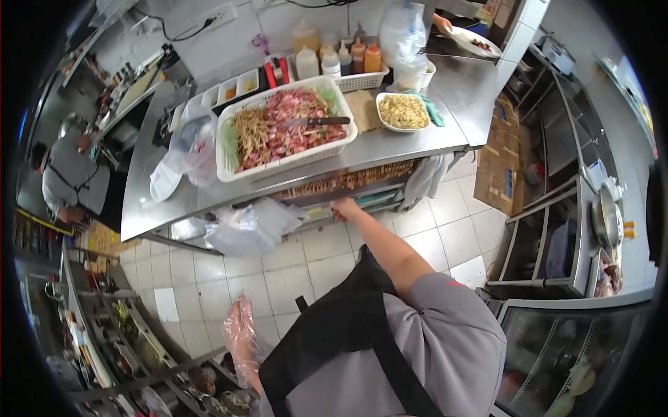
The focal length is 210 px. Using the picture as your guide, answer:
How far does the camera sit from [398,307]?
0.259 meters

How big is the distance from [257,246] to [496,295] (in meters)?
1.362

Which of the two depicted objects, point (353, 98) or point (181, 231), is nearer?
point (353, 98)

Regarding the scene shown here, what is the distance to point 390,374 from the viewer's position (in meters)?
0.167

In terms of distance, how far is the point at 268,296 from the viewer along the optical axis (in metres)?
1.231

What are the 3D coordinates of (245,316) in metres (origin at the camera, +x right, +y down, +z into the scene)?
(-0.172, 0.192, 0.339)

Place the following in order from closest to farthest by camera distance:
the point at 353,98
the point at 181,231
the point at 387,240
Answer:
the point at 387,240
the point at 353,98
the point at 181,231

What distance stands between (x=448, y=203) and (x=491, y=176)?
442mm

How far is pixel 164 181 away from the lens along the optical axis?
21.67 inches

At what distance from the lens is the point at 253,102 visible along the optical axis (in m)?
0.535

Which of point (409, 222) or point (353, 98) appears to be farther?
point (409, 222)

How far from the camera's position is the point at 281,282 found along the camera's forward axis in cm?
125.0

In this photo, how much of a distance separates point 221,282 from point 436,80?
166.7 cm

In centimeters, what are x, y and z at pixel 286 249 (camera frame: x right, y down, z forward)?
(-32.2, 22.5, 130.8)

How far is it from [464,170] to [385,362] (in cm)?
147.6

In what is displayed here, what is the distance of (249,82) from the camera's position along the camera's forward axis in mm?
588

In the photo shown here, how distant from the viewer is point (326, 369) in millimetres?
215

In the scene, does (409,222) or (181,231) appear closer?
(181,231)

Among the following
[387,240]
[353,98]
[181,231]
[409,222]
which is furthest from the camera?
[409,222]

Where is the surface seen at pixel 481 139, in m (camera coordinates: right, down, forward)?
(0.472, -0.244, 0.551)

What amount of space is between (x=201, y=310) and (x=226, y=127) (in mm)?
1402

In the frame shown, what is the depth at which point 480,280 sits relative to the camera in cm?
111.7

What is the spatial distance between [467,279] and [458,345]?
1.262 m
